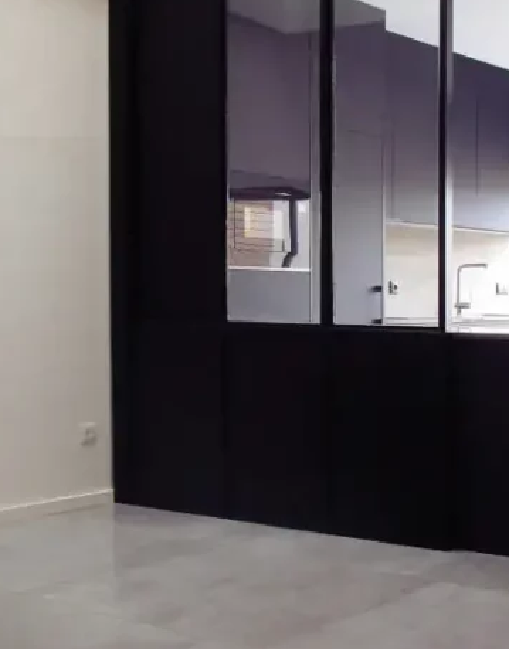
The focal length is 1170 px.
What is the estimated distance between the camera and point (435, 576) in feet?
14.6

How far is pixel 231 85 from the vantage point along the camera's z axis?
574cm

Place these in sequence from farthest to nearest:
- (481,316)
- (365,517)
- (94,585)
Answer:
(481,316), (365,517), (94,585)

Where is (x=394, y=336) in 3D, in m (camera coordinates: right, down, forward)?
(0.61, 0.05, 5.02)

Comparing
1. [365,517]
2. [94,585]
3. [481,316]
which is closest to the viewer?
[94,585]

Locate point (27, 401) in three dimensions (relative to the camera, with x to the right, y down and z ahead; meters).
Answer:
(-1.07, 0.36, 5.61)

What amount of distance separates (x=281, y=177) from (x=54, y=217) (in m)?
1.16

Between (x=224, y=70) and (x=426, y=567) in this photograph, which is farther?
(x=224, y=70)

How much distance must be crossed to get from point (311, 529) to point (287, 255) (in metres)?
1.51

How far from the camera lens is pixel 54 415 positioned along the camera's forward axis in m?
5.75

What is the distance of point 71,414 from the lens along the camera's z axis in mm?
5837

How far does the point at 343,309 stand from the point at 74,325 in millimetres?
1382

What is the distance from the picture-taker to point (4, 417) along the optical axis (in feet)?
18.1

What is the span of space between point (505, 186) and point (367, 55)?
1915mm

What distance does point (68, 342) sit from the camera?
582 centimetres

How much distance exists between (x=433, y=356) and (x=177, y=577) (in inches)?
55.3

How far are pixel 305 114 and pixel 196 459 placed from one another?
6.19 feet

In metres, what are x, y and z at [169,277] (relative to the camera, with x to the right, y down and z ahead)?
(-0.42, -0.24, 5.84)

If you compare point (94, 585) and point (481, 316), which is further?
point (481, 316)

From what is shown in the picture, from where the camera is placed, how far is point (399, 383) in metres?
5.02

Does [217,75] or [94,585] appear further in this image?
[217,75]

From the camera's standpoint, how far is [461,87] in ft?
24.6

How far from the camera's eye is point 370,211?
21.0 feet
